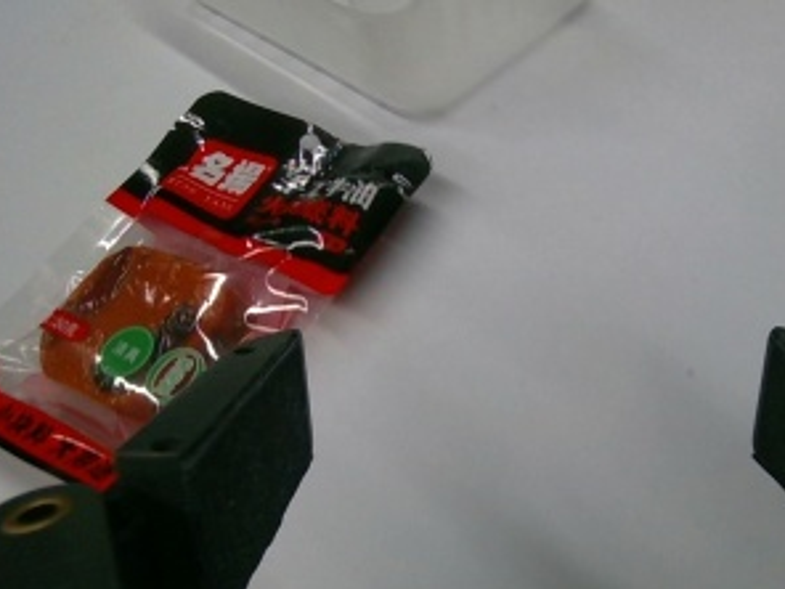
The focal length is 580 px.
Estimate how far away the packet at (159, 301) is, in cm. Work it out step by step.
Physical size ≈ 15.4 cm
Edge pixels: (8, 447), (331, 137)
Size in pixels = √((331 − 8)² + (447 − 137)²) = 448 px
Depth = focal length × physical size / size in pixels = 580 × 15.4 / 448 = 19.9 cm
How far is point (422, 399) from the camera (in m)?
0.186
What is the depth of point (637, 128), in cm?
24.2
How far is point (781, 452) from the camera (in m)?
0.092
